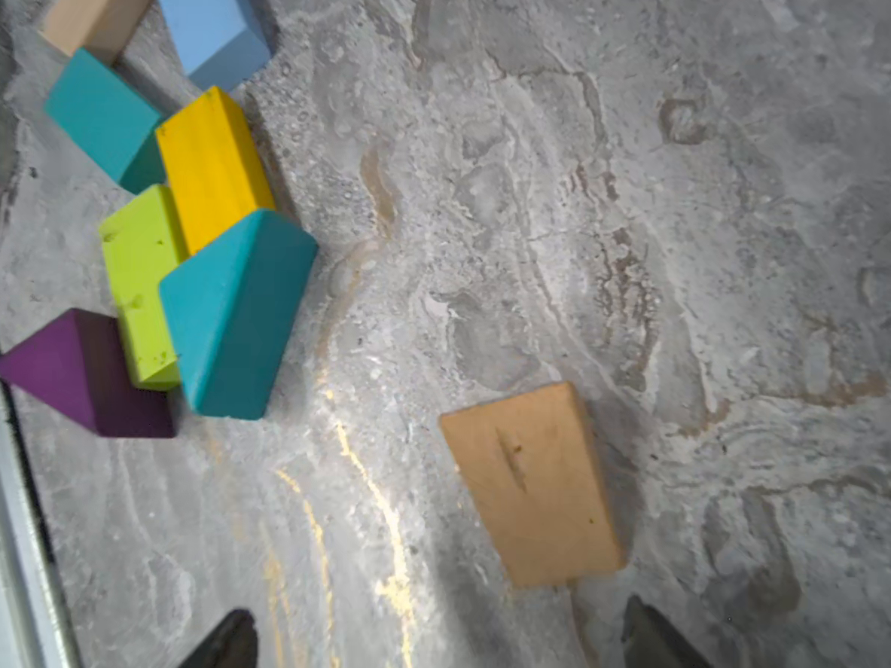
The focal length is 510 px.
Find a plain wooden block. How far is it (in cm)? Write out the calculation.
Location: (520, 441)
Edges: (477, 507), (601, 473)
Size in pixels = √((601 - 477)² + (507 - 473)²) = 129 px
Actual size ≈ 3.0 cm
Distance = focal length × actual size / size in pixels = 510 × 3.0 / 129 = 11.9 cm
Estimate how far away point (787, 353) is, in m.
0.122
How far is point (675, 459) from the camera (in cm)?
12.6
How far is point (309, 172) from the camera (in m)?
0.172
